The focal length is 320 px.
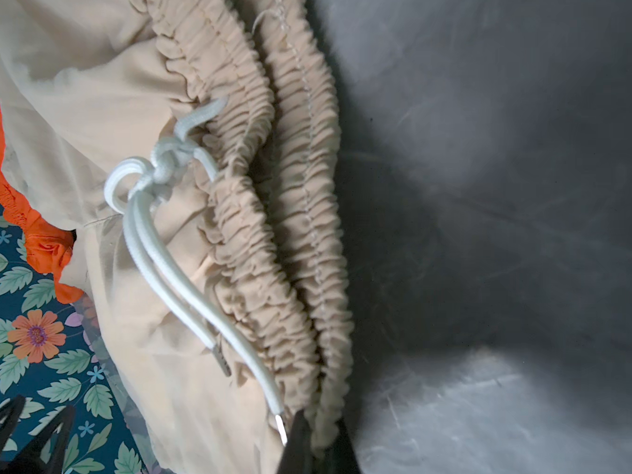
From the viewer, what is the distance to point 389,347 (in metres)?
0.114

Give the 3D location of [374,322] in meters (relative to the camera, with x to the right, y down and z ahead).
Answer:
(0.022, 0.030, 0.116)

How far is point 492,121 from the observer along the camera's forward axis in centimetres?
7.4

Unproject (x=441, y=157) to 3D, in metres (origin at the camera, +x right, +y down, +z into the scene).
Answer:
(0.033, -0.020, 0.084)

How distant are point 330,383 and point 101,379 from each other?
32.84 inches

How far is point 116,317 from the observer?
0.649 ft

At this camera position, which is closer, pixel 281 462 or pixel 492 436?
pixel 281 462

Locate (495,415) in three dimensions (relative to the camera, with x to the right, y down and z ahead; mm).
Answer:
(54, 51, 94)

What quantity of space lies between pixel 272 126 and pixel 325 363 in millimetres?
73

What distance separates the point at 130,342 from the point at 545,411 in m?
0.222

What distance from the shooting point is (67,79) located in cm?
17.3

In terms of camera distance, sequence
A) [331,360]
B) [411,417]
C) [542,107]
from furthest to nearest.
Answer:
[411,417]
[331,360]
[542,107]

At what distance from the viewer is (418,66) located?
0.082 m

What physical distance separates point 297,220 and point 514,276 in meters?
0.061

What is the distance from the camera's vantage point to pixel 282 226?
101 millimetres

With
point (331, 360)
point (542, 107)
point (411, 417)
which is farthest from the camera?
point (411, 417)

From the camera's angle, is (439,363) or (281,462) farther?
(439,363)

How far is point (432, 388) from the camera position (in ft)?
0.350

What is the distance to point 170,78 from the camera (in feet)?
0.440

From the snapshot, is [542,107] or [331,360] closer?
[542,107]

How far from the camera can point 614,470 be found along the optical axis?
0.253ft

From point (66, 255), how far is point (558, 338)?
53.9 centimetres

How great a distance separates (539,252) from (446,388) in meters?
0.053
